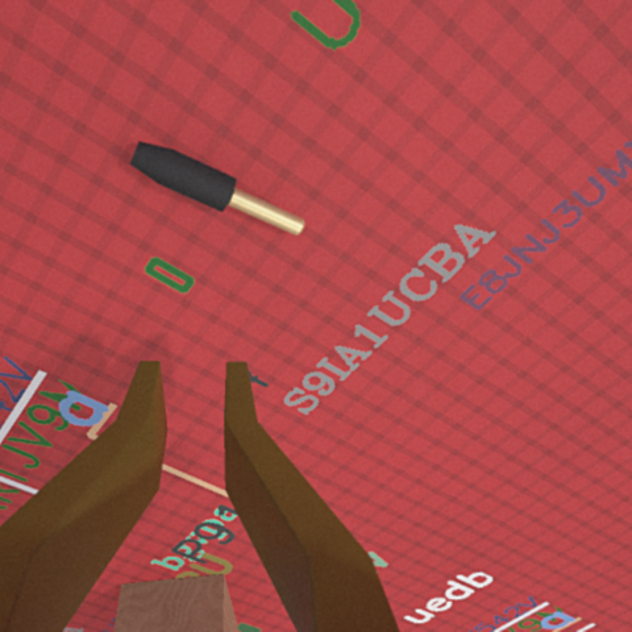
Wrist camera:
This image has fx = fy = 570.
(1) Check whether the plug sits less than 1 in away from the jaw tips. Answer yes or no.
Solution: no
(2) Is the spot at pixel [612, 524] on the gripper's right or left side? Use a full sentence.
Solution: From the hand's current position, the spot at pixel [612, 524] is to the right.
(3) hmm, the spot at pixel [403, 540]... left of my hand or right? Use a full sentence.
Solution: Relative to my fingers, the spot at pixel [403, 540] is on my right.
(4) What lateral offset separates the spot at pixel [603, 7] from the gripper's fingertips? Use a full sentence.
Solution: Laterally, the spot at pixel [603, 7] lies away from the gripper tips by 3.1 in right.
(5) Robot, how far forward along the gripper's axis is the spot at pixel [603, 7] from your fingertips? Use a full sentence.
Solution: In the gripper's forward direction, the gap from the tips to the spot at pixel [603, 7] measures 1.3 in.
